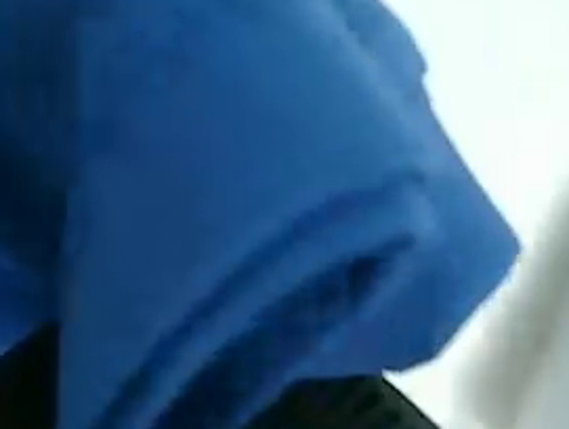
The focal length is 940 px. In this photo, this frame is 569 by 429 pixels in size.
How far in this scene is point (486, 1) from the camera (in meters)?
0.139

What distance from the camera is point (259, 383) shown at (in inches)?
4.42

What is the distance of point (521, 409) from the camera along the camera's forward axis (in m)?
0.175

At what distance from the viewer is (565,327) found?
0.161 meters

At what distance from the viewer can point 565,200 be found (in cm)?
15.6

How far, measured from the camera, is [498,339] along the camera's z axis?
171 mm

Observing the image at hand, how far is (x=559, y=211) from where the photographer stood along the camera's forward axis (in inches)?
6.20

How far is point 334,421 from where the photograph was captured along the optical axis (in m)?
0.108

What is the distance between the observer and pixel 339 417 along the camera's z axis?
0.109 m
